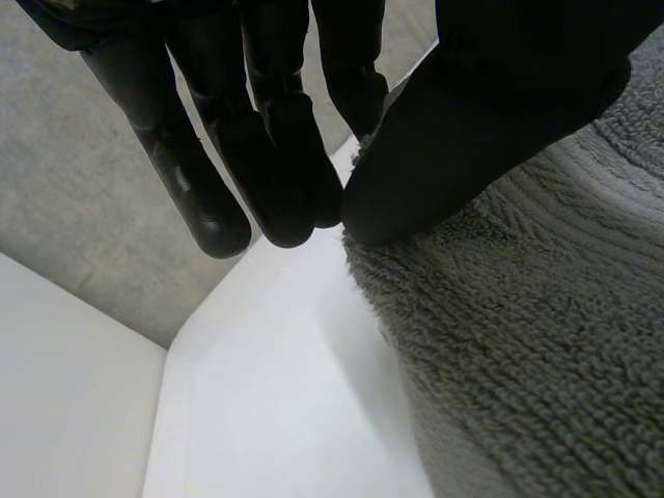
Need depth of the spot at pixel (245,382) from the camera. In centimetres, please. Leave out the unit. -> 33.3
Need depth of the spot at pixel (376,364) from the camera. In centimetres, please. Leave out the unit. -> 23.1
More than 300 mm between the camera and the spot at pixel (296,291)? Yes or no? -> Yes.
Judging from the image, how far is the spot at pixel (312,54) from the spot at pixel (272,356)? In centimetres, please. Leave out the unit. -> 39.1
